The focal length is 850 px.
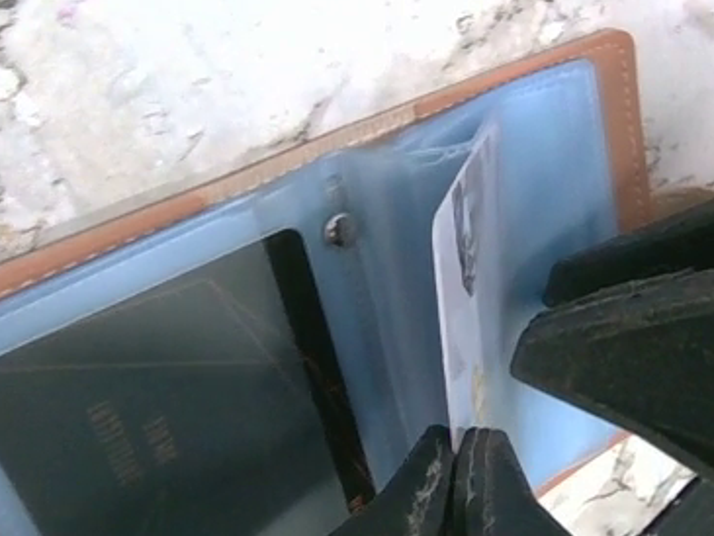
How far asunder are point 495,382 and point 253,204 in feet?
0.208

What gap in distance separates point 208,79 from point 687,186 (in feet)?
0.423

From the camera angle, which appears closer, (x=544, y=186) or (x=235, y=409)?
(x=235, y=409)

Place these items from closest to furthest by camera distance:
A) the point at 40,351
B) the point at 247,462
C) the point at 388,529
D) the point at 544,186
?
the point at 388,529 → the point at 40,351 → the point at 247,462 → the point at 544,186

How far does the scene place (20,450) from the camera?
0.131 metres

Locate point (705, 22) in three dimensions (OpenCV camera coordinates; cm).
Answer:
(8.4, -6.0, 19.8)

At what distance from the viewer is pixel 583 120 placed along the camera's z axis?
179 millimetres

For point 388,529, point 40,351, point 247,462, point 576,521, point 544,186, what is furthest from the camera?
point 576,521

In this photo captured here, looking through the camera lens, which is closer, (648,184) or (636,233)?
(636,233)

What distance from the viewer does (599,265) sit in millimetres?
171

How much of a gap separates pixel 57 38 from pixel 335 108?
4.4 cm

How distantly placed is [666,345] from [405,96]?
2.56 inches

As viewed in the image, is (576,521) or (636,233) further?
(576,521)

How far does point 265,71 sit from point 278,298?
0.120 ft

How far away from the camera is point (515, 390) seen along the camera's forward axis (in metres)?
0.182

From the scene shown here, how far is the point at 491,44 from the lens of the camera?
16.5 cm

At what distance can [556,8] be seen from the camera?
172 mm

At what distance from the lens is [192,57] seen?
13.6cm

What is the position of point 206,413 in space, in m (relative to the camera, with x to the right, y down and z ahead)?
(-0.024, 0.024, 0.145)

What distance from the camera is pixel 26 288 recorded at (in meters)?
0.130

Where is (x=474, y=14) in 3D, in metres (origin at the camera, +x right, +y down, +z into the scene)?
(0.022, -0.047, 0.161)

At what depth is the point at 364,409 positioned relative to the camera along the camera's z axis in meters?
0.161

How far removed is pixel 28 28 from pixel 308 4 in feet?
0.137
